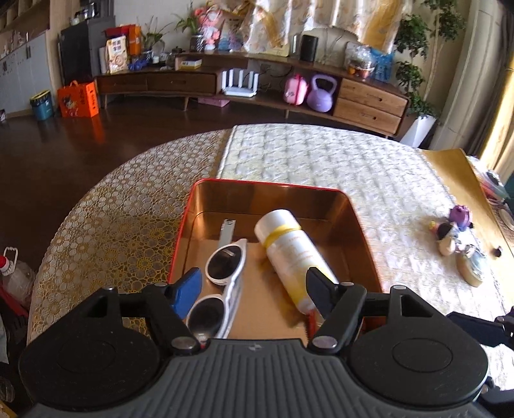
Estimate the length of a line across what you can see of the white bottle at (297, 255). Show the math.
Actual span ≈ 4.4 cm
Opposite edges: (275, 270), (314, 246)
Apparent span = √((314 − 275)² + (270 − 246)²) = 46 px
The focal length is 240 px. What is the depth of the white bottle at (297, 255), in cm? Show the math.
Depth = focal length × actual span ÷ apparent span = 240 × 4.4 ÷ 46 = 23.0 cm
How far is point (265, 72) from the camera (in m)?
1.677
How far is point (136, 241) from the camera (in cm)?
27.1
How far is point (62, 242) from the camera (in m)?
0.251
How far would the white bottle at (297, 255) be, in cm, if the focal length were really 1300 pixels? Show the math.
Depth = focal length × actual span ÷ apparent span = 1300 × 4.4 ÷ 46 = 124.3 cm
